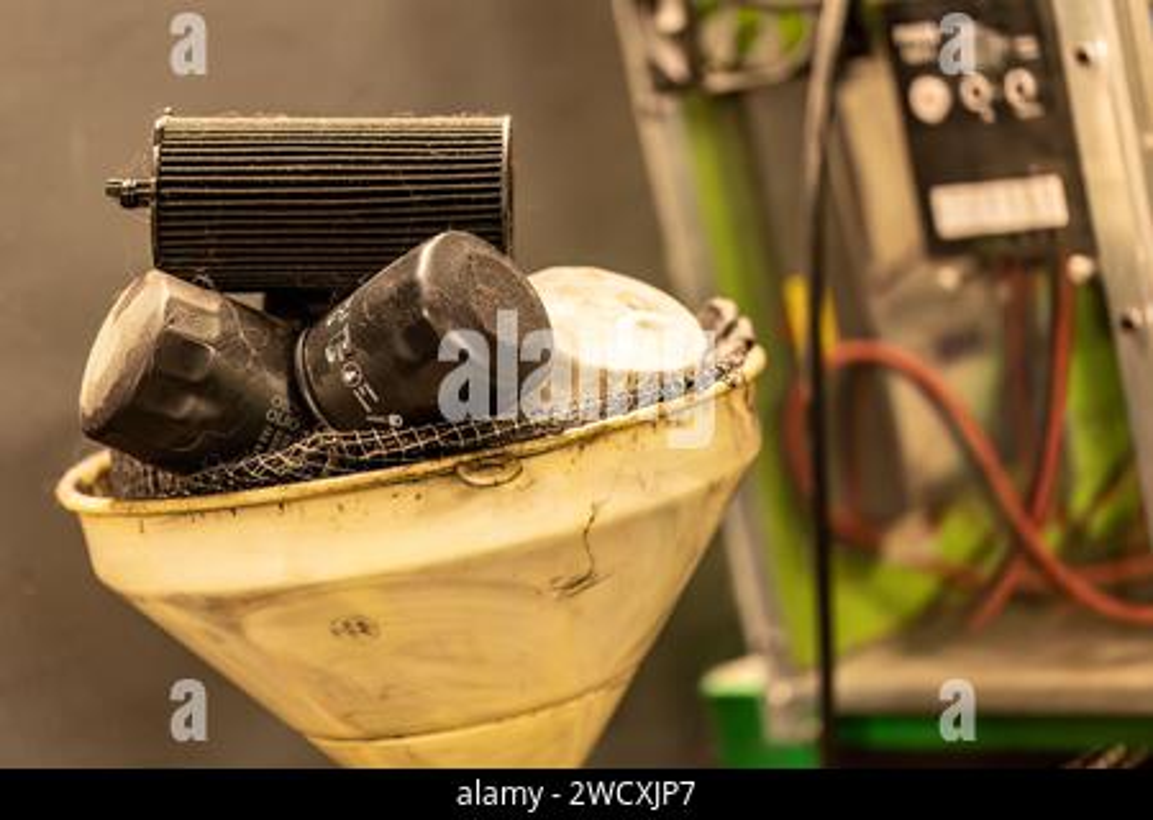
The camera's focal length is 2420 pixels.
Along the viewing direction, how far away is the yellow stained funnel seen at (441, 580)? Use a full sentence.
The yellow stained funnel seen at (441, 580) appears at a camera distance of 88.8 cm.
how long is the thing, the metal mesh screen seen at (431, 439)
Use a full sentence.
The maximum extent of the metal mesh screen seen at (431, 439) is roughly 23.6 cm.
